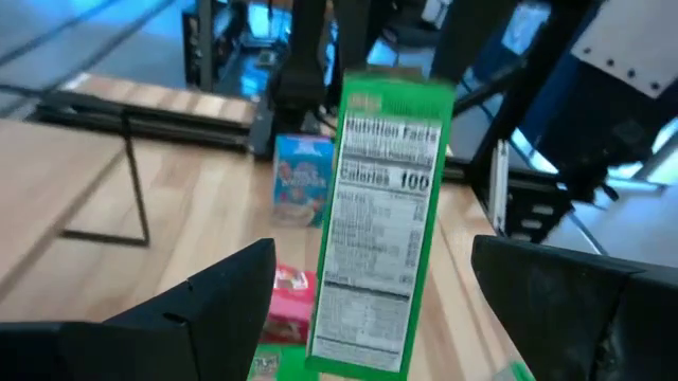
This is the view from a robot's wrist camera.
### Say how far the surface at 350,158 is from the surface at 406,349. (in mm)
about 80 millimeters

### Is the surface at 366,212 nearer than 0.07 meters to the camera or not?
no

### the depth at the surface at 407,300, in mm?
about 133 millimeters

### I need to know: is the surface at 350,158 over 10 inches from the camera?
no

